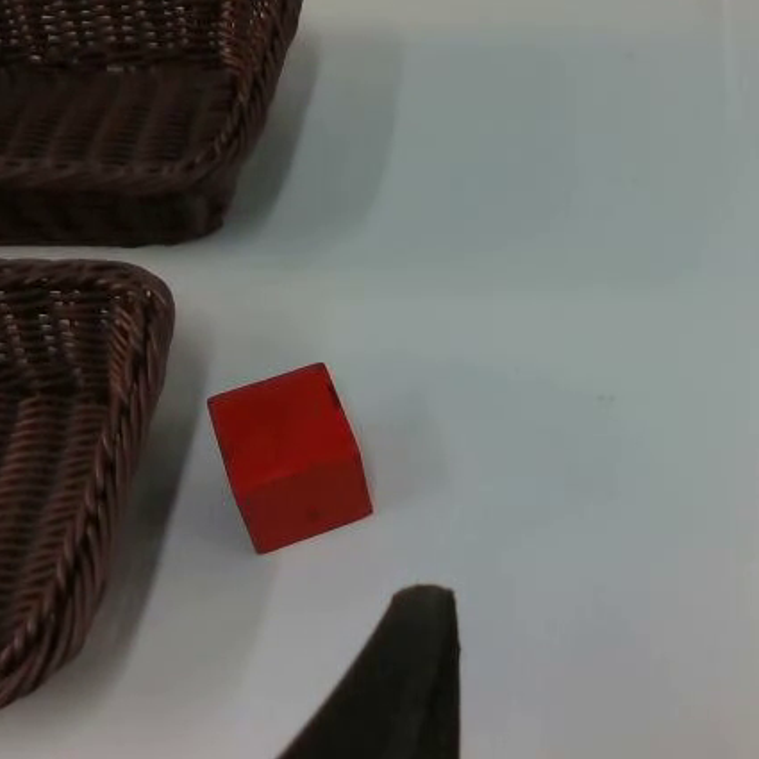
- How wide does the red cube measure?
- around 48mm
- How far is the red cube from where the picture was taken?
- around 411mm
